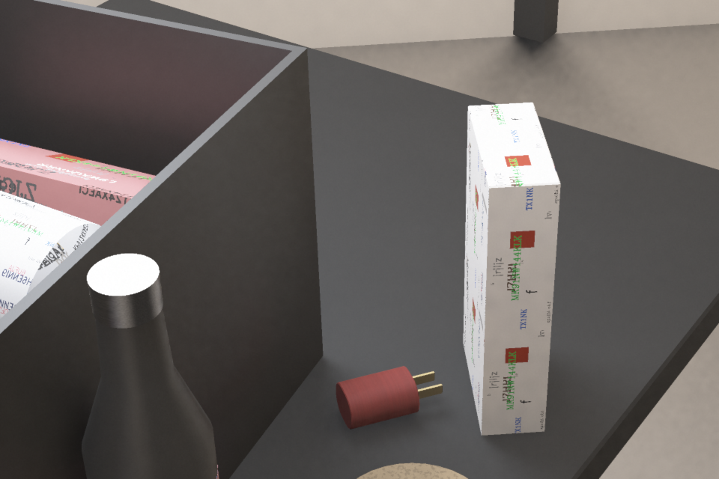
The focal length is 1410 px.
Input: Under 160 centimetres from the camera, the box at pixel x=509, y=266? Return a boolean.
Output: True
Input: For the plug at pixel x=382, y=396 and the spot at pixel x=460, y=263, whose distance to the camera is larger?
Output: The spot at pixel x=460, y=263.
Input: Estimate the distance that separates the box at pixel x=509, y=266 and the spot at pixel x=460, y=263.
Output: About 21.7 centimetres.
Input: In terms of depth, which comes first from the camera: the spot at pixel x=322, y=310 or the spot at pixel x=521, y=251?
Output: The spot at pixel x=521, y=251.
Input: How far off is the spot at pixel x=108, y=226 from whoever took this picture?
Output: About 64.2 centimetres.
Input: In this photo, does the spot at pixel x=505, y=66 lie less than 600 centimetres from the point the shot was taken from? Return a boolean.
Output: True
